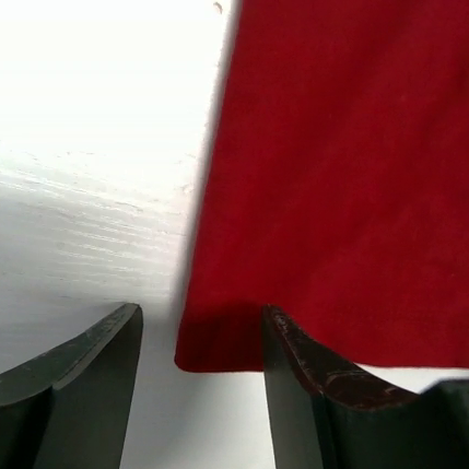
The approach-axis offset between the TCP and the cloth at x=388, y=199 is 57 mm.
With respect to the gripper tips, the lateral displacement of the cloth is 80 mm to the right.
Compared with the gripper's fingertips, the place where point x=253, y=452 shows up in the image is lower.
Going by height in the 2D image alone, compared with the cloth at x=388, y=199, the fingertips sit lower.
